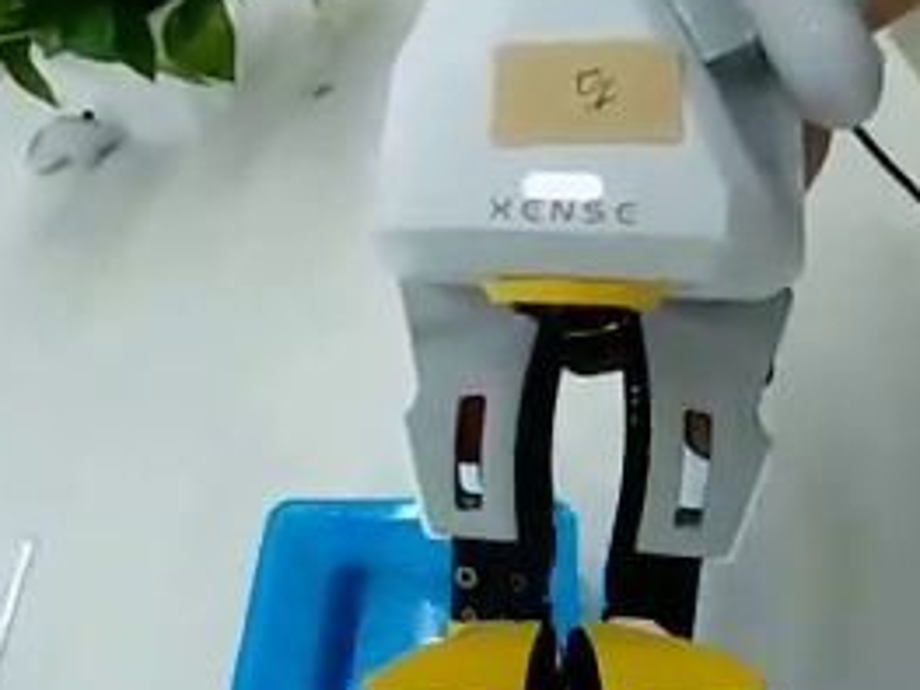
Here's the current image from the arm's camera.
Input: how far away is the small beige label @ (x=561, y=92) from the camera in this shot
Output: 9.8 centimetres.
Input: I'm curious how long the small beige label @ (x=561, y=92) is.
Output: 2.5 centimetres.
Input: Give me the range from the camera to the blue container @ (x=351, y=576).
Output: 29.7 centimetres.
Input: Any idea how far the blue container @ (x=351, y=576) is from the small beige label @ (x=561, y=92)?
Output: 26.5 centimetres.
